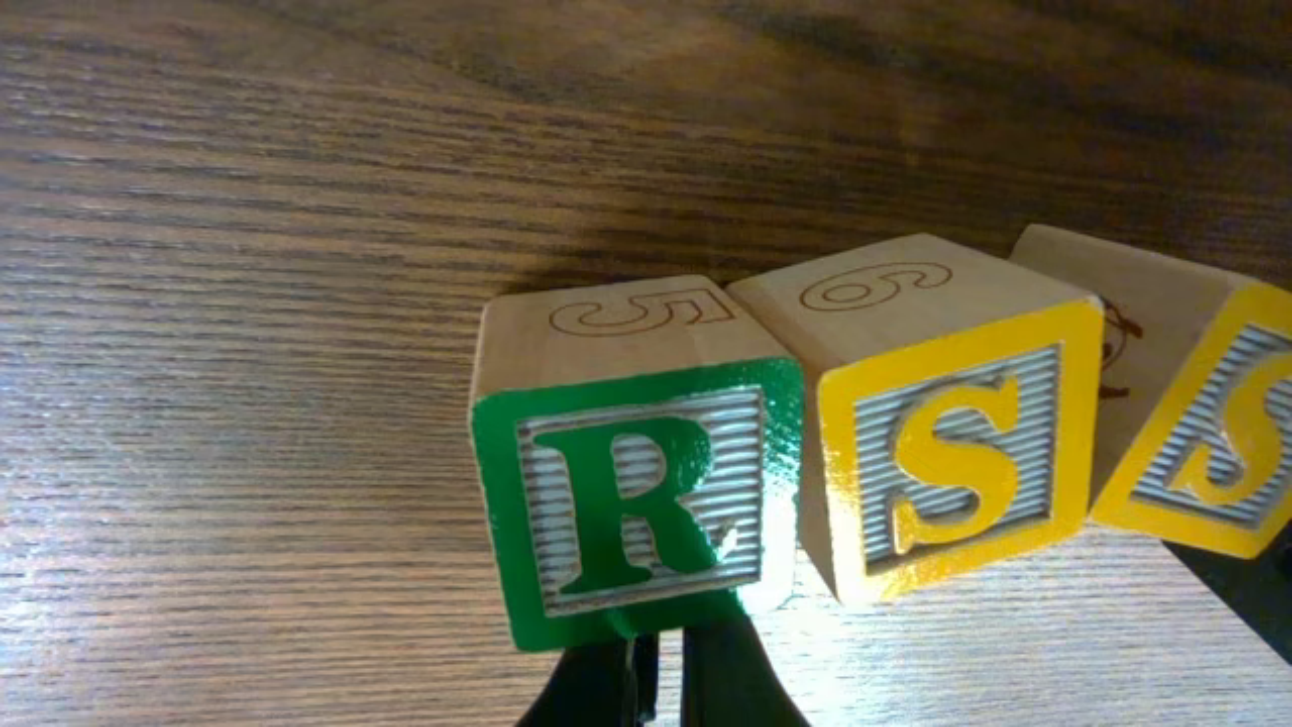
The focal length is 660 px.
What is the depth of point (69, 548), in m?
0.085
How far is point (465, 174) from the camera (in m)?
0.077
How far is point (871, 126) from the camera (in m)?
0.084
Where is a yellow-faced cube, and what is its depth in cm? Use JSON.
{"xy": [939, 340], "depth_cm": 6.2}
